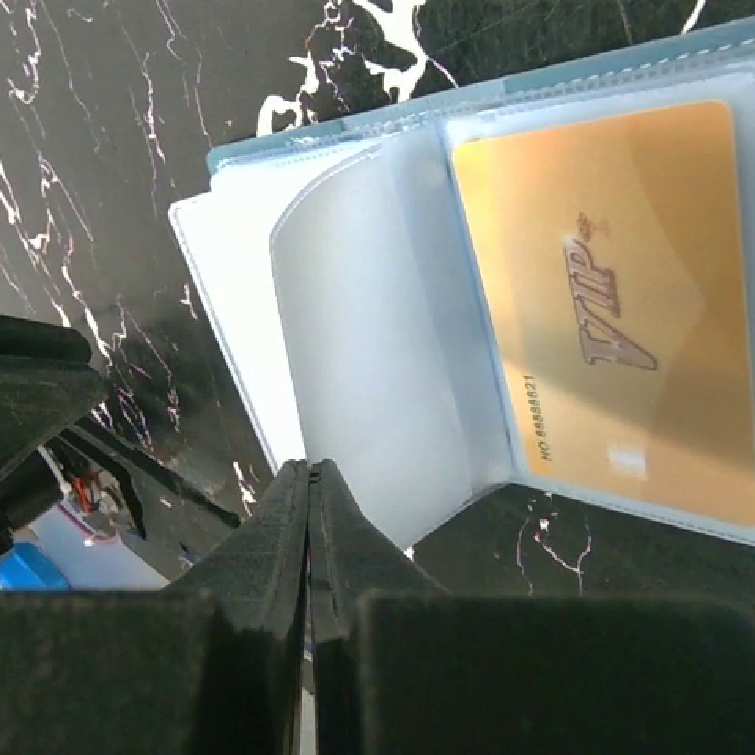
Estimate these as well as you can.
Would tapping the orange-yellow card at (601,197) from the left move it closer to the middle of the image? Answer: no
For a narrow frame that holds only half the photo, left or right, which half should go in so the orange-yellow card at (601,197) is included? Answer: right
